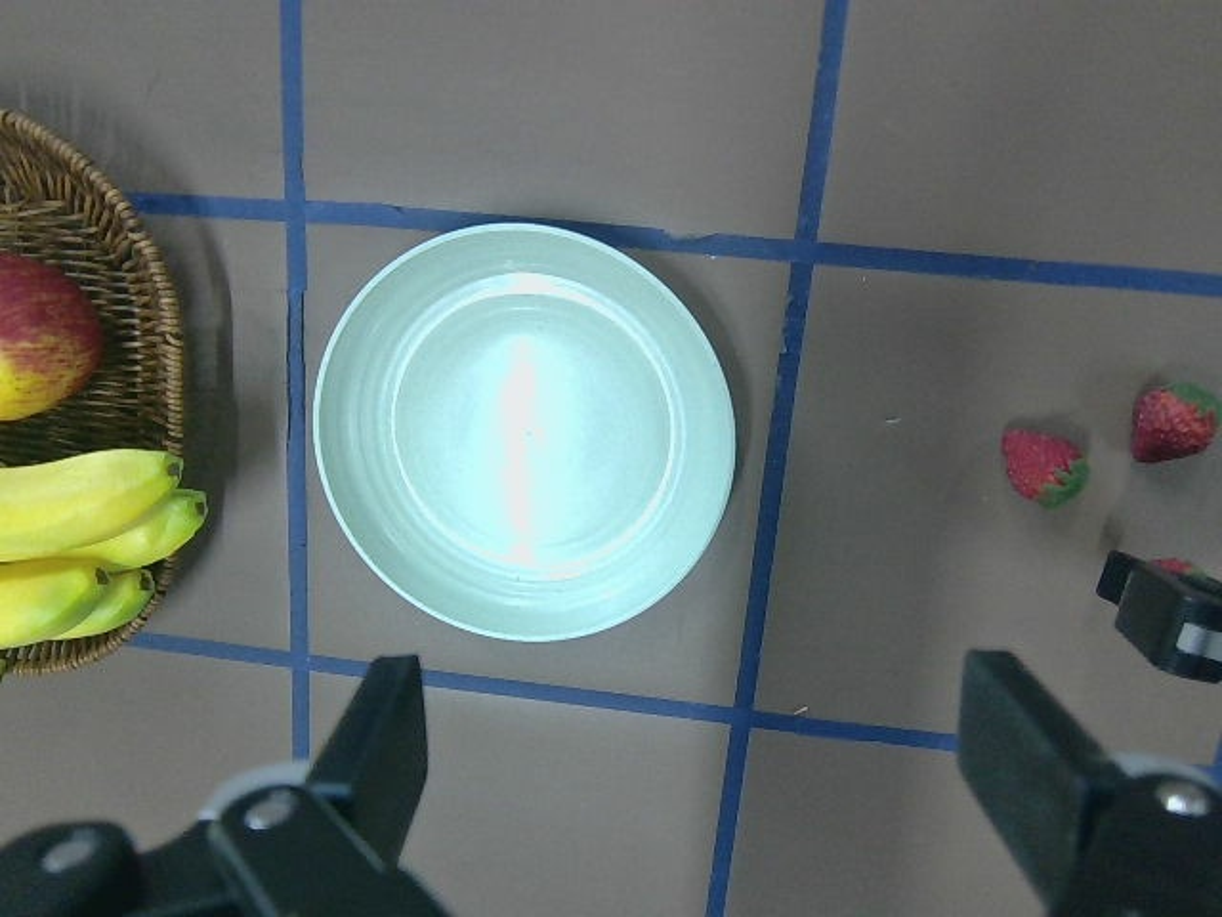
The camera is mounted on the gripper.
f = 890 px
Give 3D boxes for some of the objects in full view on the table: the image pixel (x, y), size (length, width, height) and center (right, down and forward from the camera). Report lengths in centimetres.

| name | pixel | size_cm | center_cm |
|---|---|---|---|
| light green plate | [522, 430] | [19.3, 19.0, 2.3] | [-4.1, -0.9, 42.6] |

